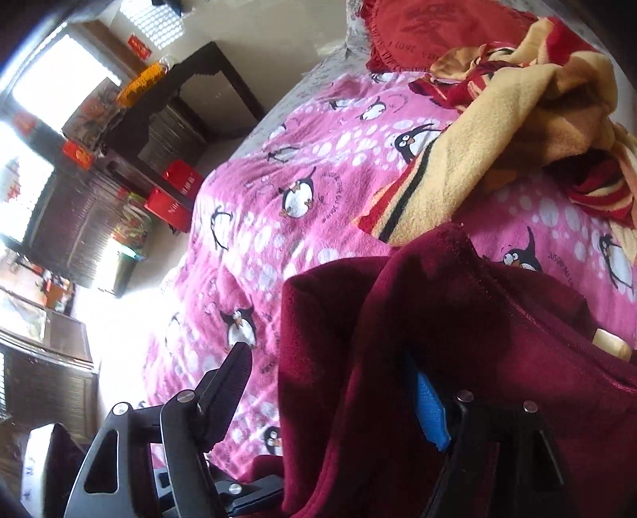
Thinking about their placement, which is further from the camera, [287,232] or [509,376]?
[287,232]

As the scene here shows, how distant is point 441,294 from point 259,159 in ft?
0.91

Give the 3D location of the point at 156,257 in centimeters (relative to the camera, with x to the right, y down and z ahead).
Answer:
(-117.8, -18.8, 146.9)

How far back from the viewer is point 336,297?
0.10m

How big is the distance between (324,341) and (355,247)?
0.09 meters

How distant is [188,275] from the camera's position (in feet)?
0.96

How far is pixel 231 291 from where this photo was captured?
0.23 meters

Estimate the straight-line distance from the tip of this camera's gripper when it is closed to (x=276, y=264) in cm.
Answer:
9.8

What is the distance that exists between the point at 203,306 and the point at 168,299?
111 millimetres

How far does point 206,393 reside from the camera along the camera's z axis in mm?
72

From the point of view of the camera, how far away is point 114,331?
146.6 cm

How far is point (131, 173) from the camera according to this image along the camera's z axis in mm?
1323

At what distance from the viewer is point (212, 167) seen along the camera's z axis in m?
1.56

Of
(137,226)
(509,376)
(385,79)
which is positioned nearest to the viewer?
(509,376)

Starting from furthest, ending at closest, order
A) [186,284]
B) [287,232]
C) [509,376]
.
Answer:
[186,284] > [287,232] > [509,376]

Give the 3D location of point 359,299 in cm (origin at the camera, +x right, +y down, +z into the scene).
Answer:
(1.7, 0.7, 10.5)

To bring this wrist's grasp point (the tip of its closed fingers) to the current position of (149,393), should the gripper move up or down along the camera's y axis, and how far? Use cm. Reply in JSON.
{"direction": "down", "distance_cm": 10.4}

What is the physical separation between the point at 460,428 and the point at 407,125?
215 mm

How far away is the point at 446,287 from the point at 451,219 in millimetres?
53

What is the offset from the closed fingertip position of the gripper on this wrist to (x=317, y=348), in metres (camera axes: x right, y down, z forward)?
(-0.002, -0.011, -0.033)

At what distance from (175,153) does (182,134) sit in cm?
18.6

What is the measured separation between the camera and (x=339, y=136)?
0.24 meters

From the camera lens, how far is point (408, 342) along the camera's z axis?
0.10 metres

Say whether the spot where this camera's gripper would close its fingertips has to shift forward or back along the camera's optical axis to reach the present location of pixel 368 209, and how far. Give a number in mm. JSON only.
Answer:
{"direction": "forward", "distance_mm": 34}

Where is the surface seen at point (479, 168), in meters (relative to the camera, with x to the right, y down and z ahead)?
(0.086, -0.062, 0.102)

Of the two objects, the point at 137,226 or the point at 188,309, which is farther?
the point at 137,226
